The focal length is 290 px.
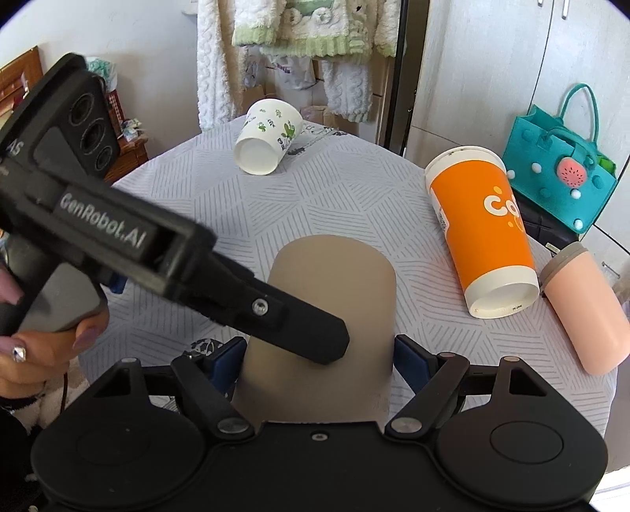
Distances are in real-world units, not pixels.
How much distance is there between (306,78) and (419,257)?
1.204m

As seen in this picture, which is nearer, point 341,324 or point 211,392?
point 211,392

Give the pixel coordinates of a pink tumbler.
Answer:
[582,310]

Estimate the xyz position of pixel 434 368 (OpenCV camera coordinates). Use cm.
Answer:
(4.1, 3.4, 9.5)

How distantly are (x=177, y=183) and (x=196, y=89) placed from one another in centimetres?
125.0

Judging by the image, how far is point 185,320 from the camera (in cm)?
20.0

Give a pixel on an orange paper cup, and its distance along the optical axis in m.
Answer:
(484,236), 0.188 m

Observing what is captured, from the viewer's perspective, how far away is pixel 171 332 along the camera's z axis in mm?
192

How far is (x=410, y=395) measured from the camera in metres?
0.164

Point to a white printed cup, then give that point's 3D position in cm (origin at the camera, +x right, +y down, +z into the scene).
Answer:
[267, 136], at (-5.4, -14.5, 28.1)

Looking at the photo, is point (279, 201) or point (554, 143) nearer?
point (279, 201)

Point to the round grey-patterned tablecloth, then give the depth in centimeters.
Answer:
(334,205), 28.4 centimeters

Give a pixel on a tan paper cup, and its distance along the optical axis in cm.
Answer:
(348,279), 12.6 cm

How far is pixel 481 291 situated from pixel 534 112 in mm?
680

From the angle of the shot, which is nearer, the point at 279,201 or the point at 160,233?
the point at 160,233

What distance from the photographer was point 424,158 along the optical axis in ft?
3.024

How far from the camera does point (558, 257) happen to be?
0.193m

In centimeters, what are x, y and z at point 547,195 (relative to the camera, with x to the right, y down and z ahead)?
(57.3, -19.6, 54.7)

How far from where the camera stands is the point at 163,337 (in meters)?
0.189

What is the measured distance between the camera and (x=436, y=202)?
240 millimetres

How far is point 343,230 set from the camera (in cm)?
26.2

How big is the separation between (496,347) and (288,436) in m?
0.201
